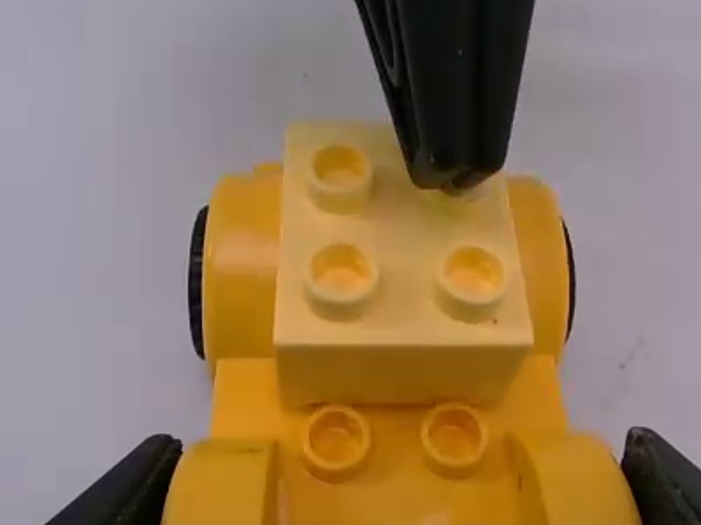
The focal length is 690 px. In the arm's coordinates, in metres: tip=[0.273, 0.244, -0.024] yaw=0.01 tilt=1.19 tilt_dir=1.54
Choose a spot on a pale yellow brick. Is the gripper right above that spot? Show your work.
Pale yellow brick: at (403, 369)
Going straight down, the gripper lands at: (400, 473)
Offset right in the image ~ -0.001 m
Offset up in the image ~ 0.008 m
Image right, in the arm's axes = (cos(yaw), sin(yaw)) = (cos(0.01), sin(0.01)) = (1.000, 0.010)
Image up, in the arm's axes = (-sin(yaw), cos(yaw)) = (-0.010, 1.000)
Move = offset right * image right + offset up * image up = -0.001 * (1.000, 0.010) + 0.008 * (-0.010, 1.000) = (-0.001, 0.008) m
Goal = tip + move = (0.273, 0.244) + (-0.001, 0.008) = (0.272, 0.252) m
Distance to move = sqrt((-0.001)**2 + 0.008**2) = 0.008 m
Lined up (within 0.02 m)? 0.008 < 0.02, so yes
